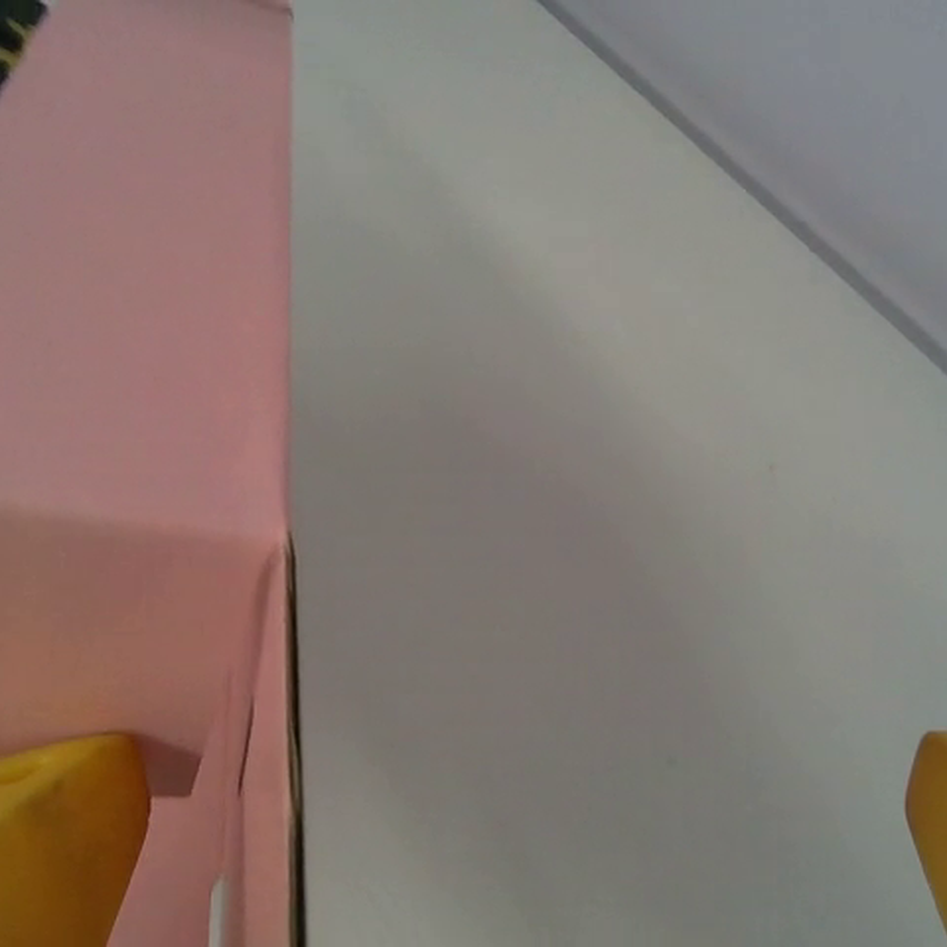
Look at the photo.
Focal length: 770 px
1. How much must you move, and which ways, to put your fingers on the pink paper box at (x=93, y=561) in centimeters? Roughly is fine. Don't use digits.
Left by four centimetres, up by three centimetres, back by zero centimetres
